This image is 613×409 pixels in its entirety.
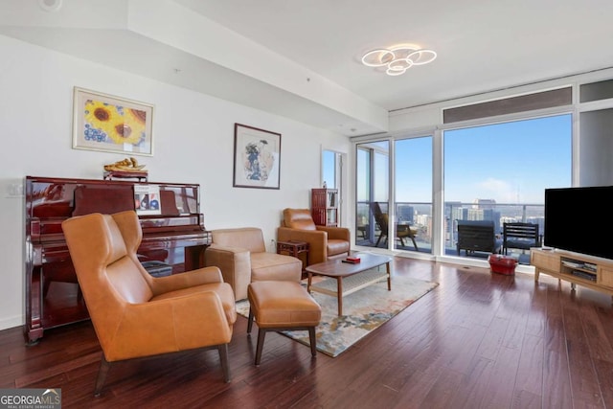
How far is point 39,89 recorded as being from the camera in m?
2.62

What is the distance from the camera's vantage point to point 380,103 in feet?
18.0

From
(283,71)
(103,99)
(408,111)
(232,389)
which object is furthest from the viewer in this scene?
(408,111)

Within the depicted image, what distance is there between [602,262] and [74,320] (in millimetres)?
5386

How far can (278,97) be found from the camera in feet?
12.9

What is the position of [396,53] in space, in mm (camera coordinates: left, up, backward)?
(-1086, 1836, -3516)

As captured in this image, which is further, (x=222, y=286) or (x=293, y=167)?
(x=293, y=167)

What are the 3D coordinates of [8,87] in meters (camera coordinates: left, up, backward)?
(2.54, 0.99, -2.46)

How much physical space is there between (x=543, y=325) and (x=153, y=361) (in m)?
3.27

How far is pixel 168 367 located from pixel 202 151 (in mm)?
2634

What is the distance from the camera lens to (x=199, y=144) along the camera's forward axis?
3797 mm

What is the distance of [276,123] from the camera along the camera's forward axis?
4.82m

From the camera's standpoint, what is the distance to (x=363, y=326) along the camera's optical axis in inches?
101

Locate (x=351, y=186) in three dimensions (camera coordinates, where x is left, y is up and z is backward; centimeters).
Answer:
(-103, 41, -657)

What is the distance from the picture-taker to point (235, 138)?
4.20 m

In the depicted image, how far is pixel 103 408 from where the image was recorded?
1545mm

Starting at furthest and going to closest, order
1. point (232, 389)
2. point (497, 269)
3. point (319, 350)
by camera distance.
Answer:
point (497, 269) → point (319, 350) → point (232, 389)

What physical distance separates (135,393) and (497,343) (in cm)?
258

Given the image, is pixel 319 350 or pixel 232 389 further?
pixel 319 350

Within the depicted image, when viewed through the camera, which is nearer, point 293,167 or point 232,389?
point 232,389

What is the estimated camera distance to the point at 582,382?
1.79 meters

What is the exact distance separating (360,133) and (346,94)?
154cm

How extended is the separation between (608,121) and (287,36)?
445 cm
